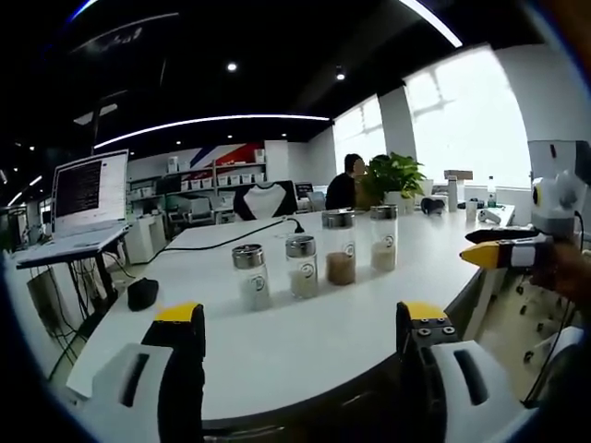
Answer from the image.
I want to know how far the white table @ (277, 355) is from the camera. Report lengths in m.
From where the picture was taken, the white table @ (277, 355) is about 0.165 meters away.
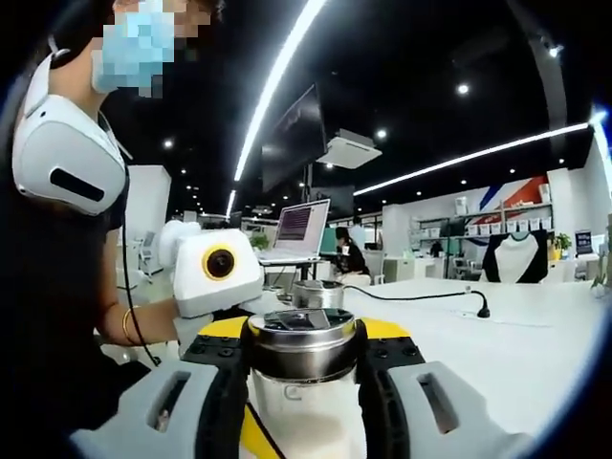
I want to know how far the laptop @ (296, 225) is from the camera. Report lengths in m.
From where the picture was taken, the laptop @ (296, 225) is about 0.956 meters away.
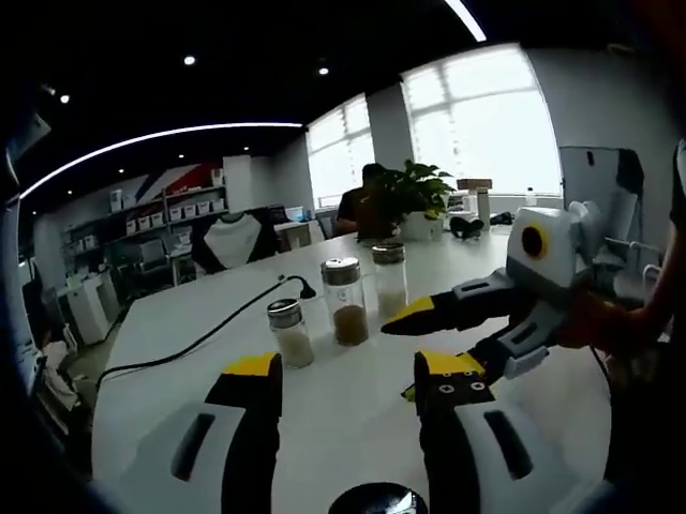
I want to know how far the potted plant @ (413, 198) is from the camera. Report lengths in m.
From where the picture was taken, the potted plant @ (413, 198) is about 0.941 meters away.
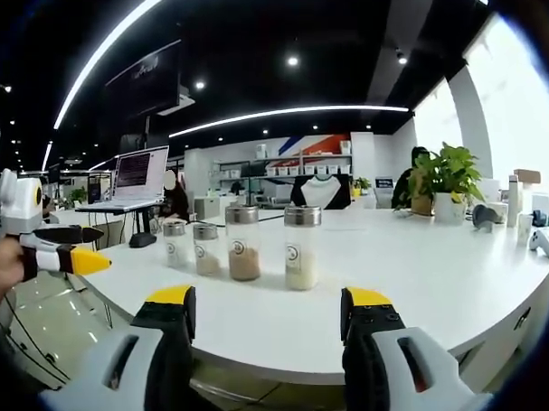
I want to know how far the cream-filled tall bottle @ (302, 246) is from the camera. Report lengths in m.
From where the picture was taken, the cream-filled tall bottle @ (302, 246) is about 0.259 meters away.
